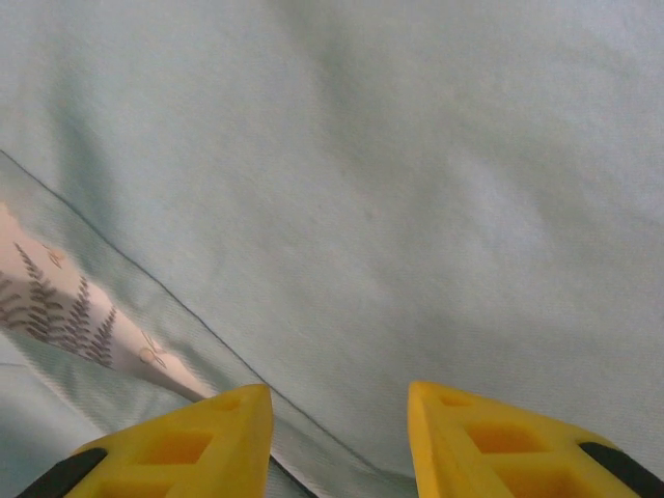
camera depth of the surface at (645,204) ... 6 inches.
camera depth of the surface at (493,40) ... 6 inches.
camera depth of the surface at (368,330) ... 7 inches.
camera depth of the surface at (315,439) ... 7 inches.
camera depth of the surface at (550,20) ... 6 inches.
